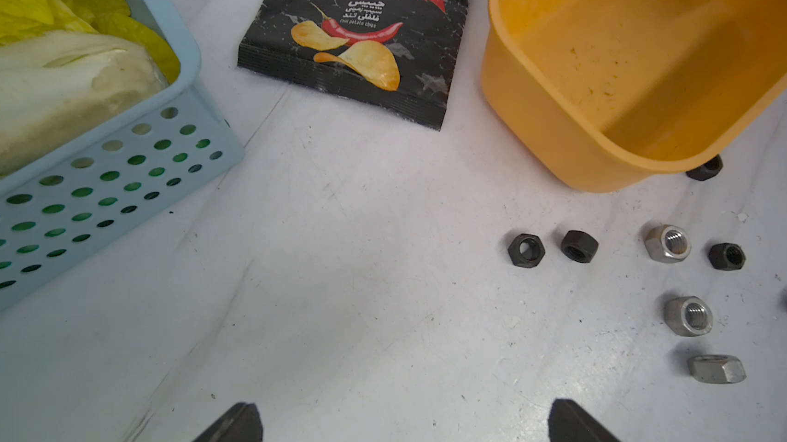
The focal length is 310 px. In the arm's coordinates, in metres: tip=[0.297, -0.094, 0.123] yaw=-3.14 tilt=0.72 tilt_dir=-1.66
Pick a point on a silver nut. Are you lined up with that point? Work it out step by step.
Silver nut: at (713, 369)
Spot straight below the gripper: (379, 363)
Error right in the picture ≈ 0.213 m
Error up in the picture ≈ -0.004 m
Picture right, in the arm's axes = (cos(yaw), sin(yaw)) = (cos(-3.14), sin(-3.14)) = (-1.000, -0.002)
Picture up, in the arm's axes = (-sin(yaw), cos(yaw)) = (0.002, -1.000)
Move = error right × picture right + error up × picture up = 0.213 × (-1.000, -0.002) + (-0.004) × (0.002, -1.000) = (-0.213, 0.004) m
New position = tip + move = (0.297, -0.094) + (-0.213, 0.004) = (0.084, -0.090) m
Distance to move = √((-0.213)² + 0.004²) = 0.213 m
Lined up (within 0.02 m)? 0.213 ≥ 0.02, so no
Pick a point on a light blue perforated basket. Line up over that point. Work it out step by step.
Light blue perforated basket: at (37, 221)
Spot straight below the gripper: (379, 363)
Error right in the picture ≈ -0.177 m
Error up in the picture ≈ 0.071 m
Picture right, in the arm's axes = (cos(yaw), sin(yaw)) = (cos(-3.14), sin(-3.14)) = (-1.000, -0.002)
Picture up, in the arm's axes = (-sin(yaw), cos(yaw)) = (0.002, -1.000)
Move = error right × picture right + error up × picture up = -0.177 × (-1.000, -0.002) + 0.071 × (0.002, -1.000) = (0.177, -0.071) m
New position = tip + move = (0.297, -0.094) + (0.177, -0.071) = (0.474, -0.165) m
Distance to move = √(0.177² + (-0.071)²) = 0.191 m
Already lined up (within 0.02 m)? 0.191 ≥ 0.02, so no
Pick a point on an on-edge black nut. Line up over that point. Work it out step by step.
On-edge black nut: at (526, 258)
Spot straight below the gripper: (379, 363)
Error right in the picture ≈ 0.104 m
Error up in the picture ≈ 0.065 m
Picture right, in the arm's axes = (cos(yaw), sin(yaw)) = (cos(-3.14), sin(-3.14)) = (-1.000, -0.002)
Picture up, in the arm's axes = (-sin(yaw), cos(yaw)) = (0.002, -1.000)
Move = error right × picture right + error up × picture up = 0.104 × (-1.000, -0.002) + 0.065 × (0.002, -1.000) = (-0.104, -0.065) m
New position = tip + move = (0.297, -0.094) + (-0.104, -0.065) = (0.193, -0.159) m
Distance to move = √((-0.104)² + (-0.065)²) = 0.123 m
Already lined up (within 0.02 m)? 0.123 ≥ 0.02, so no
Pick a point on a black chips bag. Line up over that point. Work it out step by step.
Black chips bag: at (357, 28)
Spot straight below the gripper: (379, 363)
Error right in the picture ≈ -0.019 m
Error up in the picture ≈ 0.228 m
Picture right, in the arm's axes = (cos(yaw), sin(yaw)) = (cos(-3.14), sin(-3.14)) = (-1.000, -0.002)
Picture up, in the arm's axes = (-sin(yaw), cos(yaw)) = (0.002, -1.000)
Move = error right × picture right + error up × picture up = -0.019 × (-1.000, -0.002) + 0.228 × (0.002, -1.000) = (0.019, -0.228) m
New position = tip + move = (0.297, -0.094) + (0.019, -0.228) = (0.316, -0.322) m
Distance to move = √(0.019² + (-0.228)²) = 0.229 m
Already lined up (within 0.02 m)? 0.229 ≥ 0.02, so no
